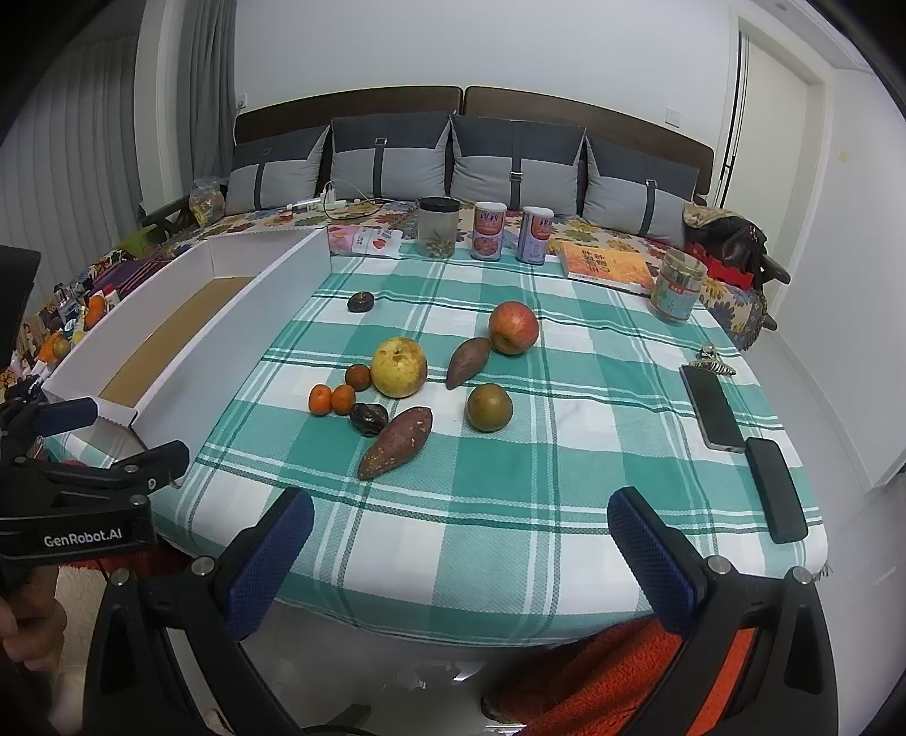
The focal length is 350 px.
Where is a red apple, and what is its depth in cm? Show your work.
Position in the image: (514, 328)
Endpoints: (514, 301), (514, 354)
Apparent span = 354 − 301 = 53 px
True span ≈ 6.8 cm
Distance from the camera = focal length × true span ÷ apparent span = 350 × 6.8 ÷ 53 = 44.9 cm
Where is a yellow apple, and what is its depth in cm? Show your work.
Position in the image: (397, 364)
Endpoints: (399, 337), (399, 397)
Apparent span = 397 − 337 = 60 px
True span ≈ 6.8 cm
Distance from the camera = focal length × true span ÷ apparent span = 350 × 6.8 ÷ 60 = 39.7 cm
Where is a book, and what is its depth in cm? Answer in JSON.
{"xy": [618, 269], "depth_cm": 66.8}
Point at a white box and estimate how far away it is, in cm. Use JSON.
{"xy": [171, 394], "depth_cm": 25.8}
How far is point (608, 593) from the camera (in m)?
0.239
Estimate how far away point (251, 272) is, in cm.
60.3
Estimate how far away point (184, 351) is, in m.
0.279
